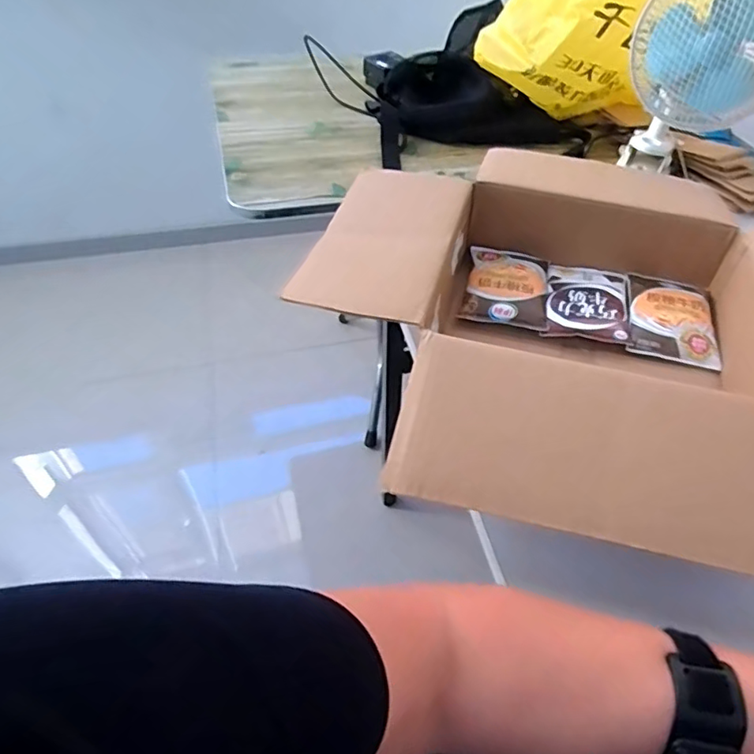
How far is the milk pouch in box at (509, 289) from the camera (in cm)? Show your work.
Opposite edges: (466, 282), (547, 297)
Real size ~ 9.8 cm
Size in pixels = sqrt((547 - 466)**2 + (297 - 282)**2) = 82 px
Focal length ~ 540 px
Depth = focal length * real size / size in pixels = 540 * 9.8 / 82 = 64.5 cm
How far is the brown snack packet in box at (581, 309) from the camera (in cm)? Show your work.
Opposite edges: (545, 304), (627, 304)
Real size ~ 9.6 cm
Size in pixels = 627 - 545 = 82 px
Depth = focal length * real size / size in pixels = 540 * 9.6 / 82 = 63.2 cm
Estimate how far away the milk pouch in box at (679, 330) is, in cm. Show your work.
Opposite edges: (629, 275), (720, 371)
Real size ~ 15.3 cm
Size in pixels = sqrt((720 - 629)**2 + (371 - 275)**2) = 132 px
Depth = focal length * real size / size in pixels = 540 * 15.3 / 132 = 62.6 cm
